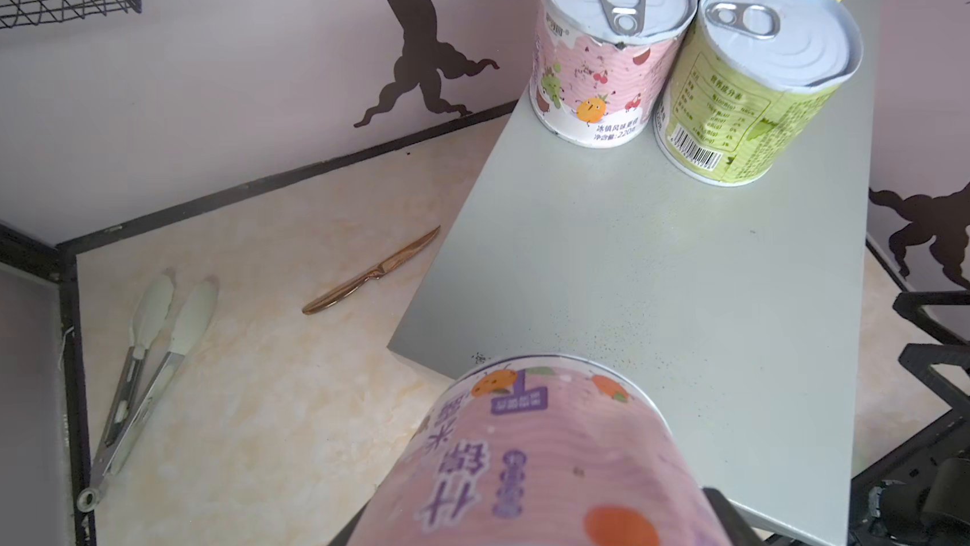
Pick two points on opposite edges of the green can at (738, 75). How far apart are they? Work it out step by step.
True size ≈ 6.8 cm
Endpoints: (681, 48), (816, 113)
Apparent size = sqrt((816 - 681)^2 + (113 - 48)^2) = 150 px
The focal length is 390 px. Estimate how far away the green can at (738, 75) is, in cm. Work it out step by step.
Distance from the camera = focal length * true size / apparent size = 390 * 6.8 / 150 = 17.7 cm
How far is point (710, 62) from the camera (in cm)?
17.4
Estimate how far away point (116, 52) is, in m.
0.421
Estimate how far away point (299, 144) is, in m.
0.601
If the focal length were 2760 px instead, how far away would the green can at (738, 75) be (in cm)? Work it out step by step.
Distance from the camera = focal length * true size / apparent size = 2760 * 6.8 / 150 = 125.1 cm
